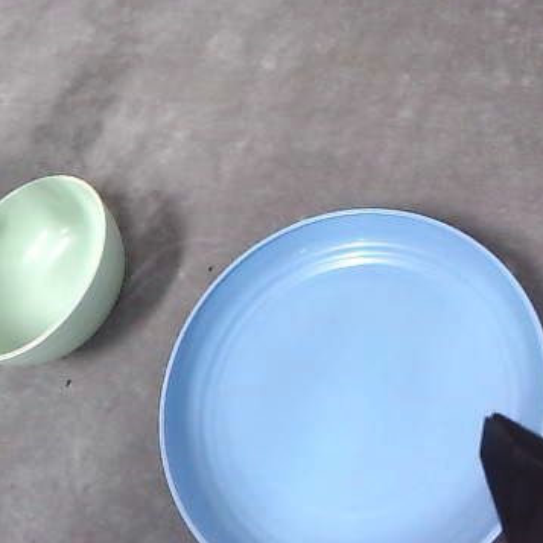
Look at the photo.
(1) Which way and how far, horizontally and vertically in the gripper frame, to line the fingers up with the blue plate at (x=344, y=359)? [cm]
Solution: Right 6.1 centimeters, down 10.5 centimeters.
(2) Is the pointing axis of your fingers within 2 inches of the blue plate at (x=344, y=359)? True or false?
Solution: False.
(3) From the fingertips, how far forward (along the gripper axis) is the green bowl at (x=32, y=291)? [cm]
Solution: About 36.5 centimeters.
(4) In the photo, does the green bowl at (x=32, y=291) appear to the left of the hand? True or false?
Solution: True.
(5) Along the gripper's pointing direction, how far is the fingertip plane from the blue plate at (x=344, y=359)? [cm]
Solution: About 22.3 centimeters.
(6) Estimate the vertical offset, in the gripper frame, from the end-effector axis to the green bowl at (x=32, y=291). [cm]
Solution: Down 12.4 centimeters.
